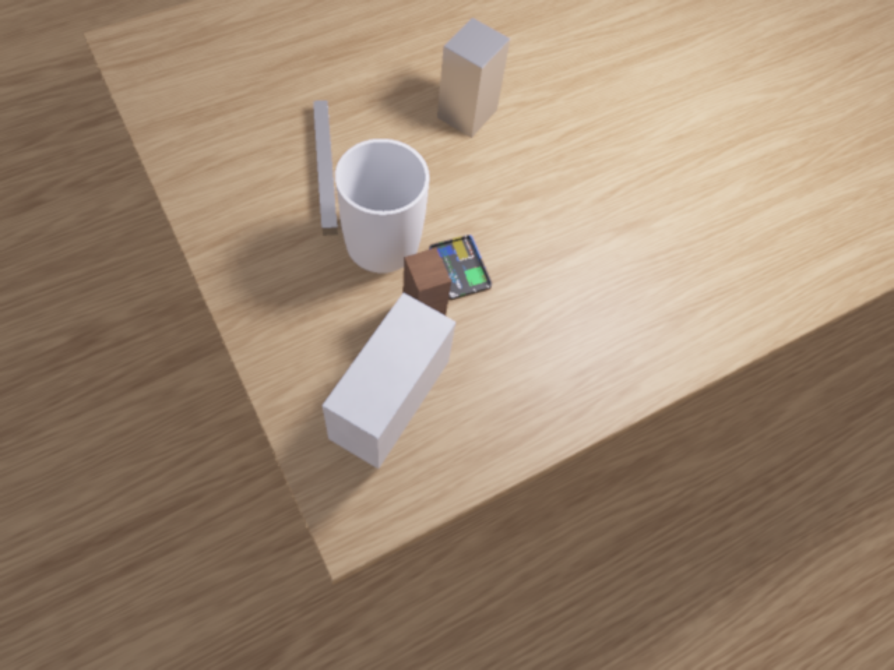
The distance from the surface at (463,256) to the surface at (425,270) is 17 cm.
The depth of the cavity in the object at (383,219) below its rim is 16 cm.
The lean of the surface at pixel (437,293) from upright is 1°.
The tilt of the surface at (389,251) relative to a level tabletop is 87°.
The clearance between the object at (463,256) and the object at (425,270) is 2 cm.
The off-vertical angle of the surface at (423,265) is 90°.
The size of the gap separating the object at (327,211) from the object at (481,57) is 18 cm.
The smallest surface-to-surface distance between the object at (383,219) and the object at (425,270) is 5 cm.
